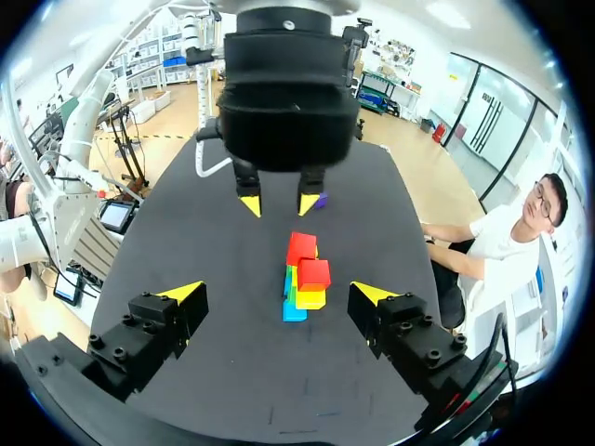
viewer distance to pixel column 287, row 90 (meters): 0.079
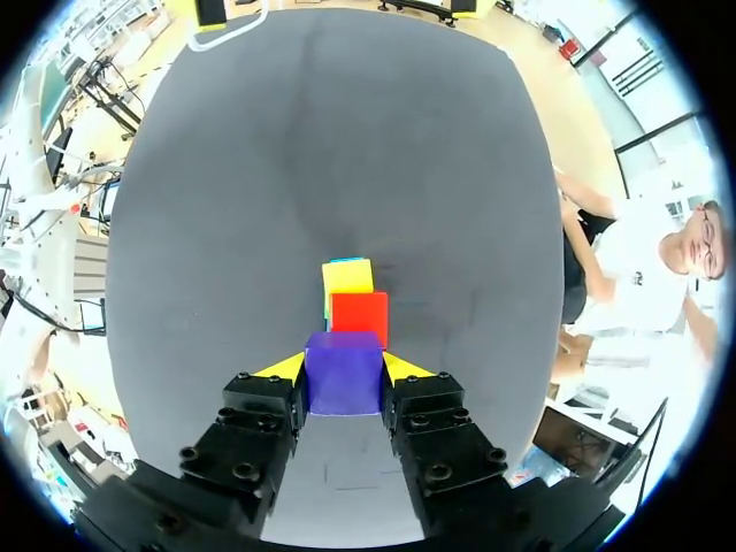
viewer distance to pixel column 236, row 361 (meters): 0.226
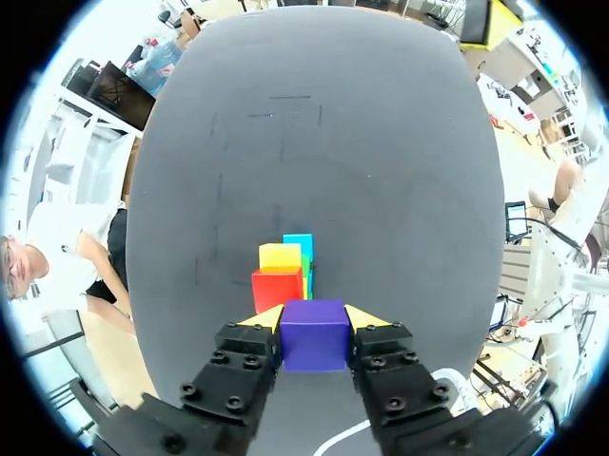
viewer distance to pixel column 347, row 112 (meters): 0.243
